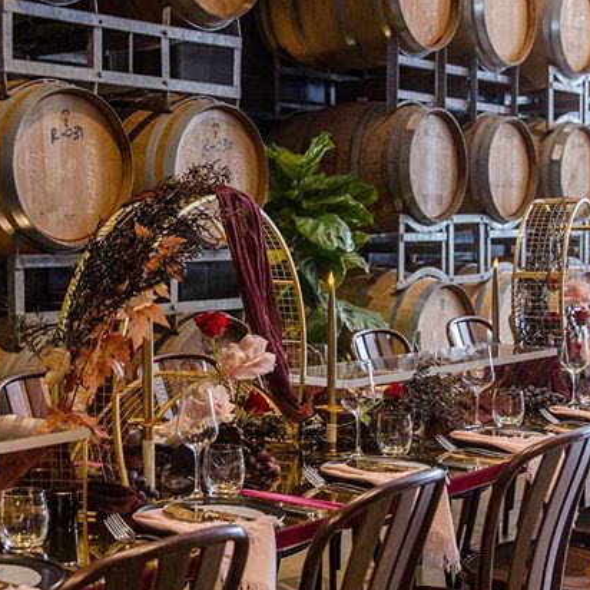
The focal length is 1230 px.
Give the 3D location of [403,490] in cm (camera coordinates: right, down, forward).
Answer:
(18, 33, 211)

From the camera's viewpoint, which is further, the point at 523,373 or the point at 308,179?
the point at 308,179

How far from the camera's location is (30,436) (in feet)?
8.38

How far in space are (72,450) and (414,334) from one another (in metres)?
3.13

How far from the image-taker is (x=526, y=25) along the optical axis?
23.3 ft

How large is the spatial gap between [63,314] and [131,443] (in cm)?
44

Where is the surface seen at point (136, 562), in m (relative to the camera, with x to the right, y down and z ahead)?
(-0.21, 0.35, 1.63)

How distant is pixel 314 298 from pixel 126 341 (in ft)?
11.4

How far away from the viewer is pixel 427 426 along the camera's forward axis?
11.1ft

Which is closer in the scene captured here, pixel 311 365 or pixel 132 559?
pixel 132 559

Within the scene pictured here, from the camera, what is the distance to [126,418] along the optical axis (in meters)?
2.97

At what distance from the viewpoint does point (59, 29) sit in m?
4.82

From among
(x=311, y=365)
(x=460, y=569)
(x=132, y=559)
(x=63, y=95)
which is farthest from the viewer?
(x=63, y=95)

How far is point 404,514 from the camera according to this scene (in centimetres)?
219

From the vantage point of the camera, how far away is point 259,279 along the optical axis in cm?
306

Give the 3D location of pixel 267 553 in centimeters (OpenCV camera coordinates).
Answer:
(-5, 47, 223)

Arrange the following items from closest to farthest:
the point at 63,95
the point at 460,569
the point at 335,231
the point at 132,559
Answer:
the point at 132,559 → the point at 460,569 → the point at 63,95 → the point at 335,231

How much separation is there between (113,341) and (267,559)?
520 mm

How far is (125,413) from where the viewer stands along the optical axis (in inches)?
118

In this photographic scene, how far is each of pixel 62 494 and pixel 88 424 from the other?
188 millimetres

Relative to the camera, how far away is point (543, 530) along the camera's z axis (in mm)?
2680

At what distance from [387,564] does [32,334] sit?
0.90 m

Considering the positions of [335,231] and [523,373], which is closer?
[523,373]
